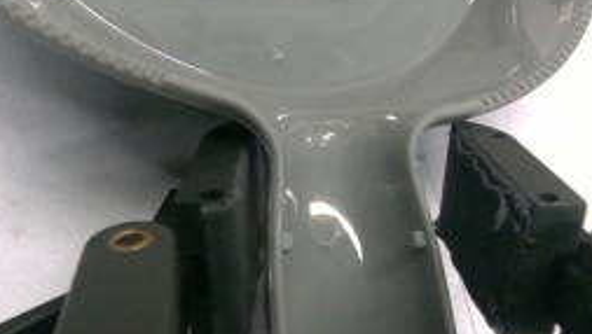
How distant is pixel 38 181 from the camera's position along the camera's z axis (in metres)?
0.104

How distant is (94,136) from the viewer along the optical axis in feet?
0.363

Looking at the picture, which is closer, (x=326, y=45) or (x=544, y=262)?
(x=544, y=262)

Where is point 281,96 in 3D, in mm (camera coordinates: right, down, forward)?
(-3, -14, 107)

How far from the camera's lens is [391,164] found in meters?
0.093

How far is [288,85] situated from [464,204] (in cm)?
4.6

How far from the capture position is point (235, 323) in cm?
7.5

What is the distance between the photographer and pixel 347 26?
121 mm

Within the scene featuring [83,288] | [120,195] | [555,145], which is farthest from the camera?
[555,145]

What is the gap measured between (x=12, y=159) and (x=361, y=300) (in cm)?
7.5

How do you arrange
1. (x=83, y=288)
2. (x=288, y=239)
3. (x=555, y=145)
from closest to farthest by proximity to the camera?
(x=83, y=288)
(x=288, y=239)
(x=555, y=145)

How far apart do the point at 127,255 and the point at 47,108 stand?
0.189ft

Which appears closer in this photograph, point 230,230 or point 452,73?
point 230,230

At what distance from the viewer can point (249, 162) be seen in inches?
3.45

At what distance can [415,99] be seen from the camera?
10.7 centimetres

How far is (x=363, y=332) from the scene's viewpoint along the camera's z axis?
7.9 centimetres

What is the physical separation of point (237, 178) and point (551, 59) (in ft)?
0.240

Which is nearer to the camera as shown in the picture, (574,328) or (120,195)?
(574,328)

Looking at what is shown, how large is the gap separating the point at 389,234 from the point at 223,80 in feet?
0.156

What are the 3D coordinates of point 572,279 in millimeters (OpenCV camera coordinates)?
(38, 15, 67)

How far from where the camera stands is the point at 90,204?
105 mm

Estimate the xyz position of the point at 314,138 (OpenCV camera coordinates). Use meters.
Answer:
(0.004, -0.005, 0.096)
